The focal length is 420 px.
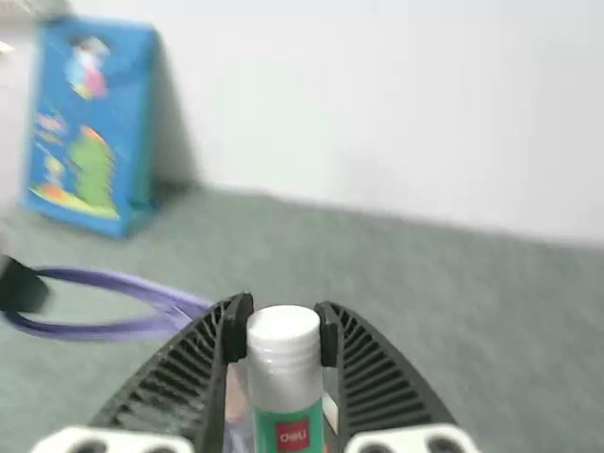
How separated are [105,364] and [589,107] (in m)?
0.522

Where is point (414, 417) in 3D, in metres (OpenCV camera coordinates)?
(0.019, 0.035, 0.079)

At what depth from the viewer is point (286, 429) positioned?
0.384ft

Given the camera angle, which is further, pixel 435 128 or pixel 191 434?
pixel 435 128

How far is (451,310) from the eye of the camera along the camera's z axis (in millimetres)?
418

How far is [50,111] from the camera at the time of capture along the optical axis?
1.897 feet

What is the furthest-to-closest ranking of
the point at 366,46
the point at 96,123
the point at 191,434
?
the point at 96,123 > the point at 366,46 > the point at 191,434

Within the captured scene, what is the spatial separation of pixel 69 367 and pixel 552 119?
1.733 feet

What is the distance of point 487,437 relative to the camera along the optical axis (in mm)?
319

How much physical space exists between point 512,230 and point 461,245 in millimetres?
68

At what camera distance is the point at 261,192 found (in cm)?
62.2

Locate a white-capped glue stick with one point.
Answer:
[283,363]

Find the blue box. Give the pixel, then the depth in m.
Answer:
(91, 128), 0.561 m

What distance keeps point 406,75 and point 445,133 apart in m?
0.079

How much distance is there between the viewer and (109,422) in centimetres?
7.6

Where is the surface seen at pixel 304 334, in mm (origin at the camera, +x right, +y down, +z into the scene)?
(-2, 29, 114)

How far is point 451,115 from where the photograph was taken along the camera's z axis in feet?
1.521

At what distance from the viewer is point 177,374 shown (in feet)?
0.301

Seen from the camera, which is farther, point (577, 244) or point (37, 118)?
point (37, 118)
